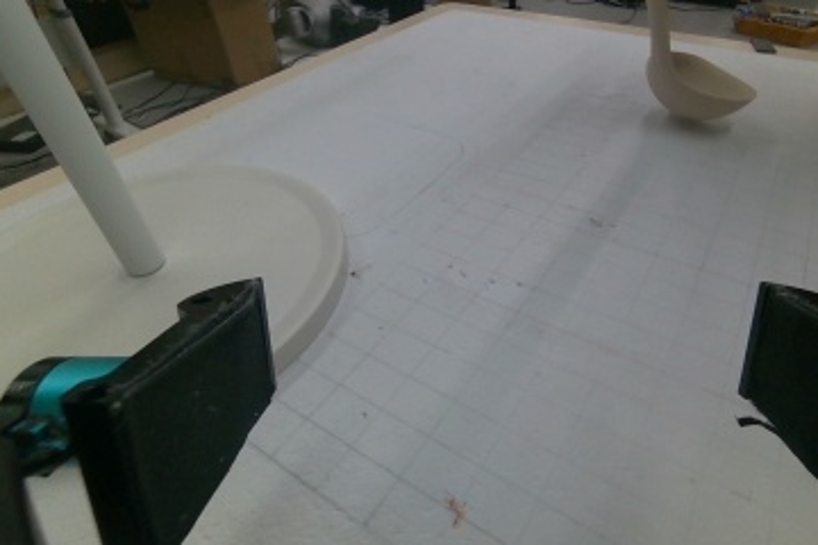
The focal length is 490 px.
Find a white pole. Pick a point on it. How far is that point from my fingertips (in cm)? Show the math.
Where the fingertips would meet: at (501, 300), depth ~ 11.2 cm
White pole: at (71, 146), depth ~ 20.4 cm
Ahead = object depth - fingertip depth = 20.4 - 11.2 = 9.2 cm
Right of the fingertips ~ -17.1 cm
Down from the fingertips ~ -5.9 cm
Distance = sqrt(ahead**2 + right**2 + down**2) = sqrt(9.2**2 + (-17.1)**2 + (-5.9)**2) = 20.3 cm
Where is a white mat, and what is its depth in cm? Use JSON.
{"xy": [566, 296], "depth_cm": 25.5}
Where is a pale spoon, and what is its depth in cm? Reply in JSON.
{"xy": [703, 91], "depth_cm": 39.0}
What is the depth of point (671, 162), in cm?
37.1
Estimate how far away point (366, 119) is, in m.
0.431
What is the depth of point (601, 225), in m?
0.306
